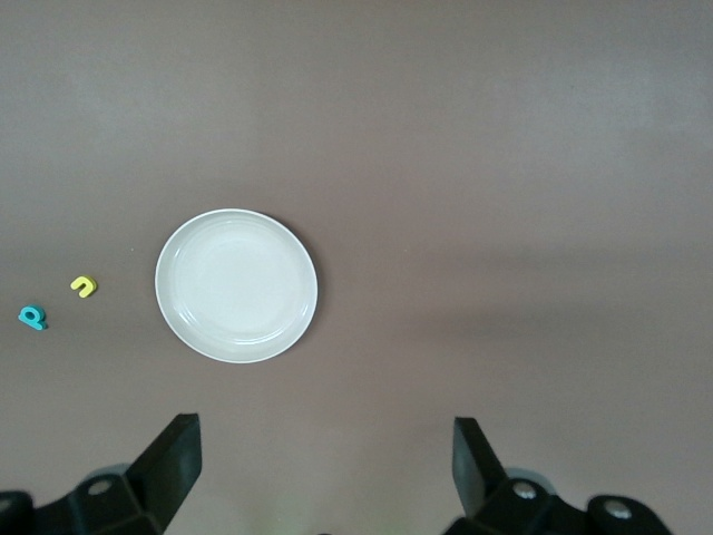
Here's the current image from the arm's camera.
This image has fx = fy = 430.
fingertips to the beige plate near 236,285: 41.6cm
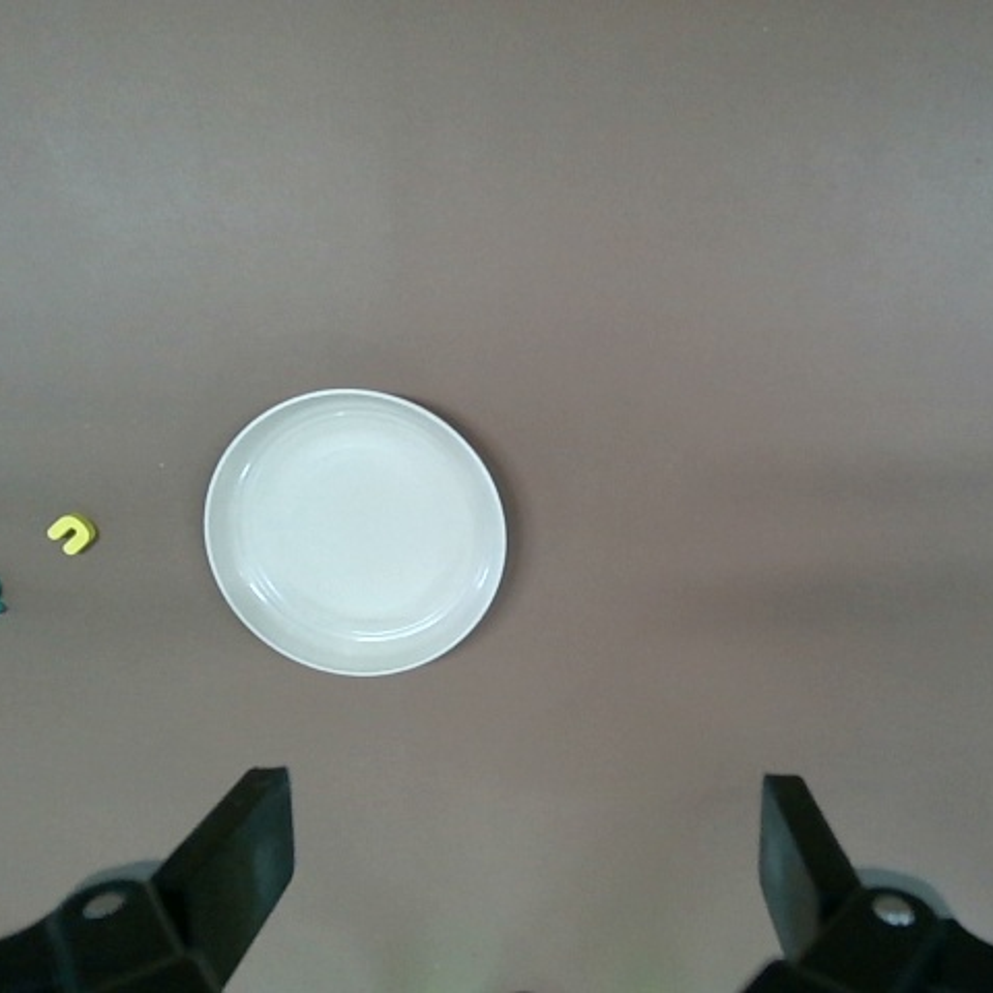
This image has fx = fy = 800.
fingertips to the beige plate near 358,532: 41.5cm
